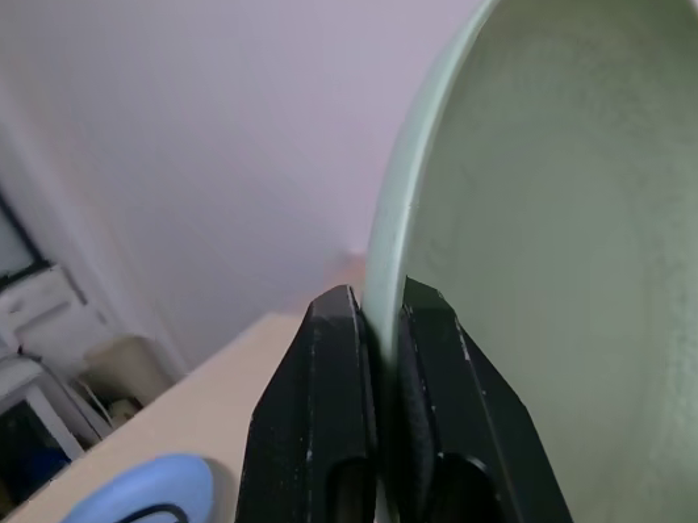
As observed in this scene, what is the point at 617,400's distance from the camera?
168 mm

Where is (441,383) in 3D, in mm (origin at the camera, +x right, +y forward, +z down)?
(11, 66, 15)

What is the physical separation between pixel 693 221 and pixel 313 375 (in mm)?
177

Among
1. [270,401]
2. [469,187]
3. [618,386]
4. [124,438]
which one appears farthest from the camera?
[124,438]

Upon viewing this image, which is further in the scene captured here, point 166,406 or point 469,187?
point 166,406

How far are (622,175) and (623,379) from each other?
65mm

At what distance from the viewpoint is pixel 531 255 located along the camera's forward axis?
140 millimetres

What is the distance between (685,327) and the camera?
0.616 feet

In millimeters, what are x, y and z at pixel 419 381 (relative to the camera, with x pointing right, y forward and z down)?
(9, 66, 15)

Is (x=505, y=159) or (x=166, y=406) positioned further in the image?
(x=166, y=406)

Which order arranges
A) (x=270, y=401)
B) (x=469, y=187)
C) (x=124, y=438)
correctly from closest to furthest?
(x=270, y=401) < (x=469, y=187) < (x=124, y=438)

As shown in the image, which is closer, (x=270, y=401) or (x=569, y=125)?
(x=270, y=401)

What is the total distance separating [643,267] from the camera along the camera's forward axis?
18.0 centimetres

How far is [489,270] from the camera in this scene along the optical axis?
12.6 centimetres

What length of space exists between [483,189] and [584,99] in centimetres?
5.1

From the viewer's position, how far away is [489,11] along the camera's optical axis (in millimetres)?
91

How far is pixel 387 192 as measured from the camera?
8.4cm

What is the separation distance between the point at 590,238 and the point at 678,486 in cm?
8.4

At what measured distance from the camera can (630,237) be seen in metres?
0.18

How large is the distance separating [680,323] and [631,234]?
40mm

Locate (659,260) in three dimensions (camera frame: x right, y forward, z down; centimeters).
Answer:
(10.6, 18.4, 0.0)

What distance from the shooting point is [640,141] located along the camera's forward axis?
17.1 centimetres
